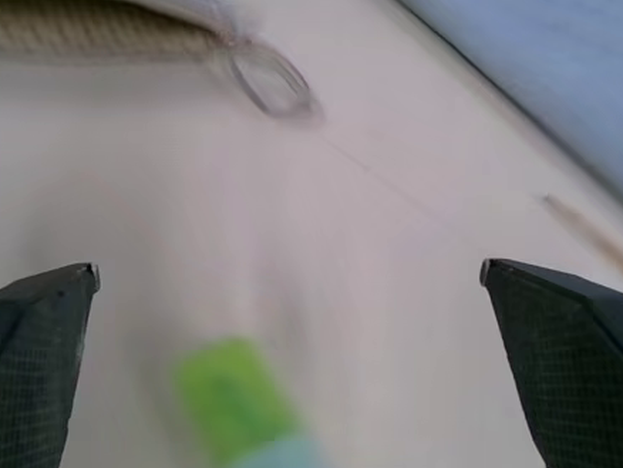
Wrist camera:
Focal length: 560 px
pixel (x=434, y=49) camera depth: 44.5 centimeters.
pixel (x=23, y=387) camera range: 6.6 centimeters.
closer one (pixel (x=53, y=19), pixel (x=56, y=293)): Pixel (x=56, y=293).
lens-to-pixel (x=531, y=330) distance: 8.7 centimeters.
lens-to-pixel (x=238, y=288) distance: 20.8 centimeters.
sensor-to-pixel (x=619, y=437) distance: 6.7 centimeters.
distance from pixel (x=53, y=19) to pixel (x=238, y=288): 15.6 centimeters.
